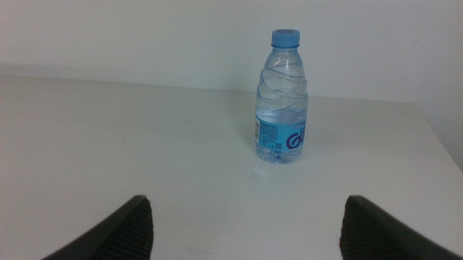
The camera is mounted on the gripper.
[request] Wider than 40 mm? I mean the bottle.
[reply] yes
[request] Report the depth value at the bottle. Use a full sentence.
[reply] From the viewpoint of this photo, the bottle is 382 mm away.
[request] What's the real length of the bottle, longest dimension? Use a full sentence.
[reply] The true length of the bottle, not its pixel size, is 167 mm.
